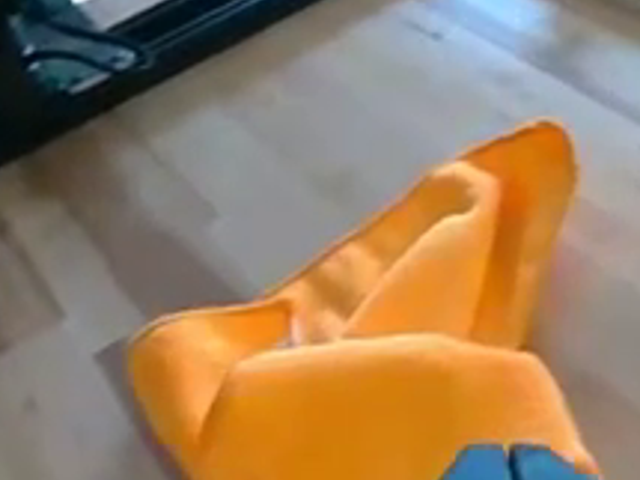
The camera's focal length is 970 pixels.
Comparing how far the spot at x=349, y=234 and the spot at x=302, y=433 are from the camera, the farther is the spot at x=349, y=234.
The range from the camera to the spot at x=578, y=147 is 52.9 centimeters.
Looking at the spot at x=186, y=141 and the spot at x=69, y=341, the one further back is the spot at x=186, y=141.
